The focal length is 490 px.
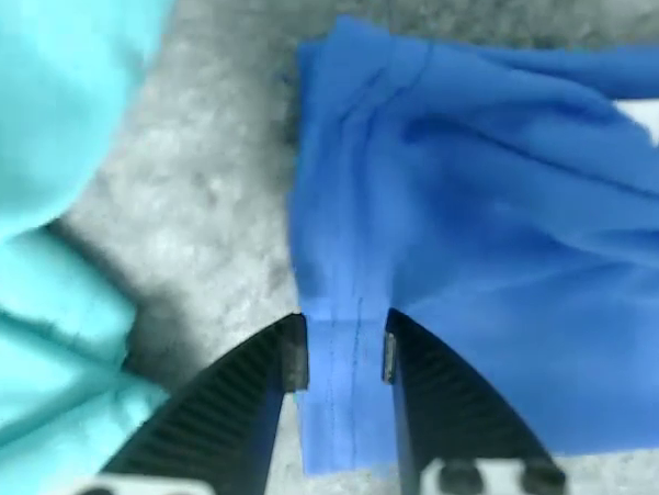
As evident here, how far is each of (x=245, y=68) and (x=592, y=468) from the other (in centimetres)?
21.6

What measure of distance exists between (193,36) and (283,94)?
21 mm

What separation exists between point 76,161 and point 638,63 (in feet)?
0.383

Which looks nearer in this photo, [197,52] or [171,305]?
[197,52]

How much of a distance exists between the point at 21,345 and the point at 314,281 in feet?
0.244

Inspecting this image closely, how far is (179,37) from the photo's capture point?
0.102 meters

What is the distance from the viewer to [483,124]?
0.352 ft

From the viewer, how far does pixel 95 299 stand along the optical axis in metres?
0.129

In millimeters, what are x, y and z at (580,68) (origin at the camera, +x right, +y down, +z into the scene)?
(54, -39, 107)

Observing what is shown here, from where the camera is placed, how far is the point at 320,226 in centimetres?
12.1

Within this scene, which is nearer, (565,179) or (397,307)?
(565,179)

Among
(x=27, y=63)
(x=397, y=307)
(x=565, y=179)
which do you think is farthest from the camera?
(x=397, y=307)

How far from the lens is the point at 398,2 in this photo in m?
0.100

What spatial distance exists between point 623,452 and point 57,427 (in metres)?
0.211

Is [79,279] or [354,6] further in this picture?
[79,279]

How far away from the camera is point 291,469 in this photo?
0.198 metres

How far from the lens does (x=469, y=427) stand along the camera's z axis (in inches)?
3.44

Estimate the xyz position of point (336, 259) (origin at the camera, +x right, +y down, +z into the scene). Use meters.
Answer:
(0.002, 0.003, 0.126)

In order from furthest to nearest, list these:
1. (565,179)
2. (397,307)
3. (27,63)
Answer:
1. (397,307)
2. (565,179)
3. (27,63)

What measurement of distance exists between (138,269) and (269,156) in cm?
5.0

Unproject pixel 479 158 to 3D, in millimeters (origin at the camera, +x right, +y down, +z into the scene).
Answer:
(34, -20, 112)

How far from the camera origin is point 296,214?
0.121m

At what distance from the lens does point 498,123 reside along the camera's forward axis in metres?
0.106
